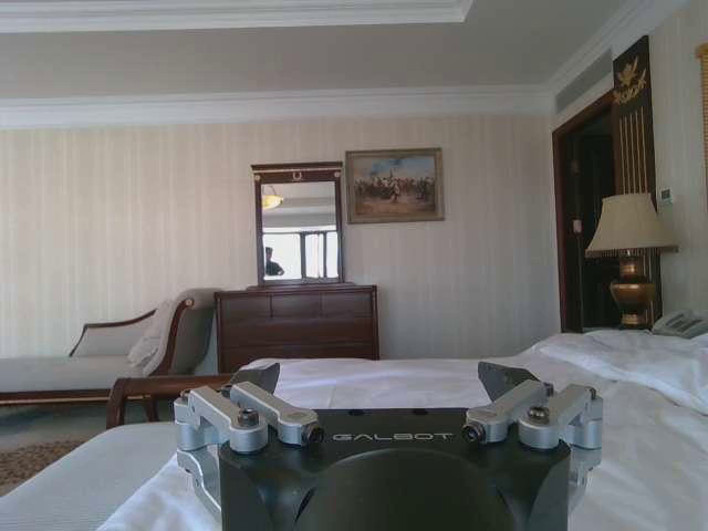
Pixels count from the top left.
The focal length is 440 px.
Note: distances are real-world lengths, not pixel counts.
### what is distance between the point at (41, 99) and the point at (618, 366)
4281 millimetres

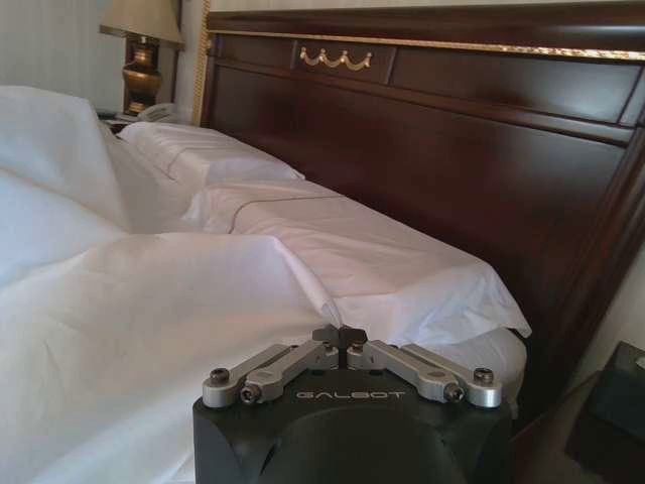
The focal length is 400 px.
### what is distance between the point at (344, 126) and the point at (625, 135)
747 millimetres

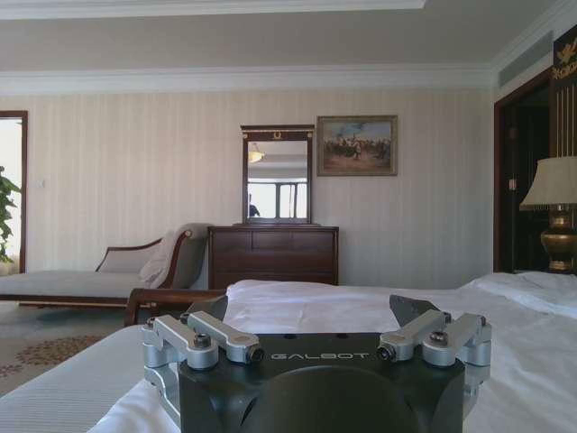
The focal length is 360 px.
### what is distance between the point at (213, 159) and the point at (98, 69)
1488 millimetres

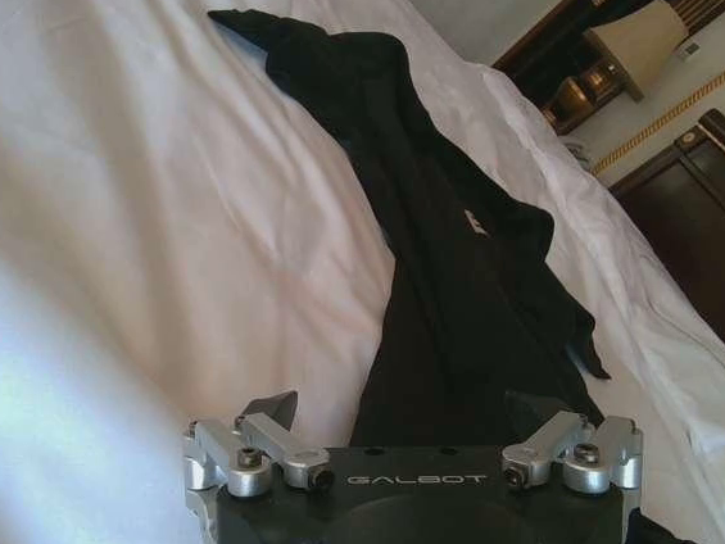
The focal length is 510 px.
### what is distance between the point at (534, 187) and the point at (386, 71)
614 millimetres

